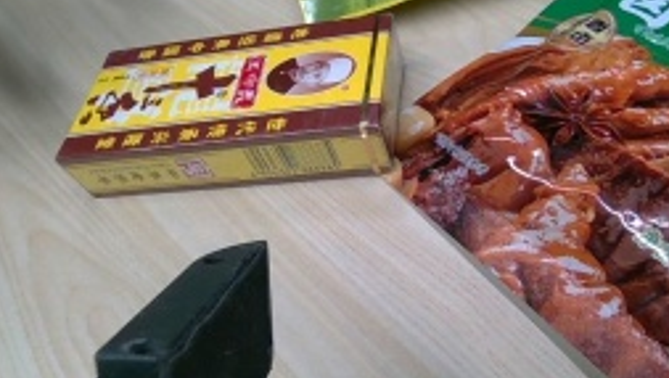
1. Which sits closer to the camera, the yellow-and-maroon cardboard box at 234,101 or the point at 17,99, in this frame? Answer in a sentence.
Of the two, the yellow-and-maroon cardboard box at 234,101 and the point at 17,99, the one nearest the camera is the yellow-and-maroon cardboard box at 234,101.
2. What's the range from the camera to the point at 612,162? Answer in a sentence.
Looking through the camera, the point at 612,162 is about 16.7 cm away.
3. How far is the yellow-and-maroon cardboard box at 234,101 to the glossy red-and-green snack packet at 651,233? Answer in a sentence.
The distance from the yellow-and-maroon cardboard box at 234,101 to the glossy red-and-green snack packet at 651,233 is 14.4 cm.
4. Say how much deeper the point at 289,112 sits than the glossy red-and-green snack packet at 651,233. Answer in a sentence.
From the viewpoint, the point at 289,112 is farther than the glossy red-and-green snack packet at 651,233 by approximately 5.0 cm.
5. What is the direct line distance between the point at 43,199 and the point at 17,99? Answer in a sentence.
The point at 17,99 lies at a distance from the point at 43,199 of about 7.8 cm.
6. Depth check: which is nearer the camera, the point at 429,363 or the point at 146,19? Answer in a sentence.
Of the point at 146,19 and the point at 429,363, the one nearer the lens is the point at 429,363.
